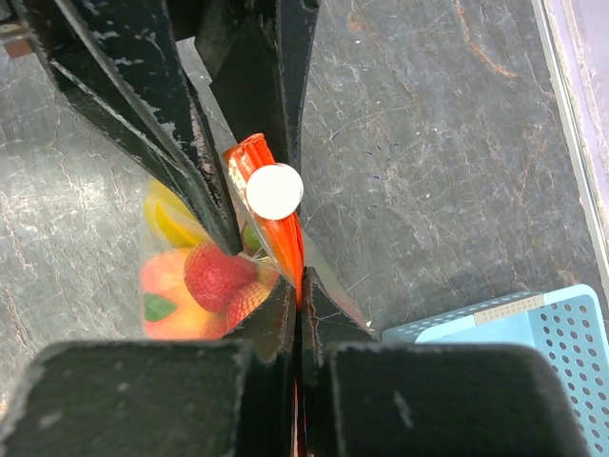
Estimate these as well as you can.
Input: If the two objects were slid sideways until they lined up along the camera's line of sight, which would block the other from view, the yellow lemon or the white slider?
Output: the white slider
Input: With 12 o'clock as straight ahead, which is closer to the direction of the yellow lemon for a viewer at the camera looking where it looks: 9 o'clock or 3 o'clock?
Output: 9 o'clock
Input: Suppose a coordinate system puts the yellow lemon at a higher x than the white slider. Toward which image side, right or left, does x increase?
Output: left
